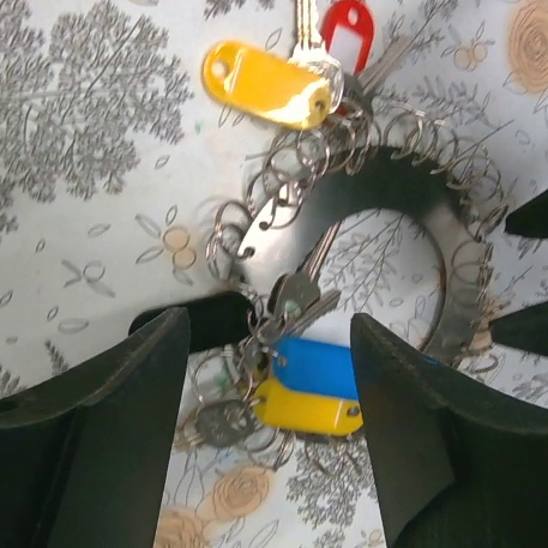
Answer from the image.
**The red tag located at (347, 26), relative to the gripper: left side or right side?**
right

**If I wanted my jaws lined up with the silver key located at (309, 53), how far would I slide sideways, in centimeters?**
right 1.5 cm

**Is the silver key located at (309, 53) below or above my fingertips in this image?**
above

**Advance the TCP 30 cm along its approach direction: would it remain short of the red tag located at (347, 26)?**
nope

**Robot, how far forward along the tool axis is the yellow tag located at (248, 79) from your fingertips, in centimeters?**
7.6 cm

